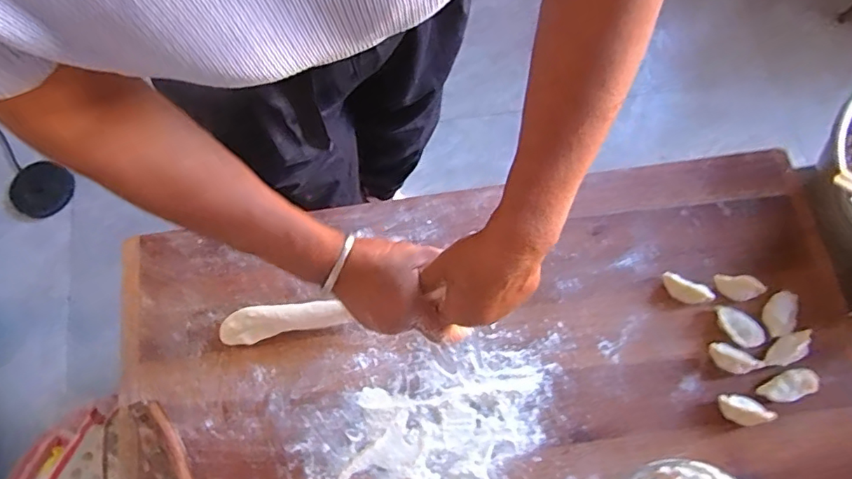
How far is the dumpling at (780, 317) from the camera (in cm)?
56.7
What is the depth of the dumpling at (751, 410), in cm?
53.3
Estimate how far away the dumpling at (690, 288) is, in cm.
56.5
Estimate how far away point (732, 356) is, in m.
0.539
